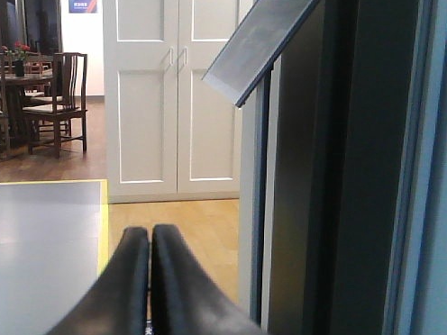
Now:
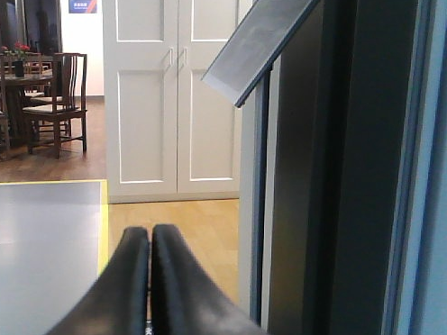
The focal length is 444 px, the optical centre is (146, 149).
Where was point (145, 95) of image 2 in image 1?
[145, 94]
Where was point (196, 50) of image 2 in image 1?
[197, 50]
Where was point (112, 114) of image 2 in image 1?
[112, 114]
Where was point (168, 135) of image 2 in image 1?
[168, 135]
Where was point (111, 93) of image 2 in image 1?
[111, 93]
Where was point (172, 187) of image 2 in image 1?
[172, 187]
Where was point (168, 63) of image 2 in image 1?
[168, 63]
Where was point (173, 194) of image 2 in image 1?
[173, 194]
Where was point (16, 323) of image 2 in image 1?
[16, 323]
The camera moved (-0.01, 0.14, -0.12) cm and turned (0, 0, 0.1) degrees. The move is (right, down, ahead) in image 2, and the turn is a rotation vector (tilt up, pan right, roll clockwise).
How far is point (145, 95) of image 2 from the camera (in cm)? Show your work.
Match in image 1: (145, 94)
Lens distortion: small
Without the rotation = (145, 94) rotated by (0, 0, -0.1) degrees = (145, 94)
Disparity in y = 94 - 95 = -1 px, too small to triangulate
Estimated depth: about 253.4 cm
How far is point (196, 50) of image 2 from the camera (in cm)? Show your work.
Match in image 1: (197, 50)
Lens distortion: small
Without the rotation = (197, 50) rotated by (0, 0, -0.1) degrees = (197, 50)
Disparity in x = 197 - 196 = 1 px, too small to triangulate
Estimated depth: about 249.3 cm
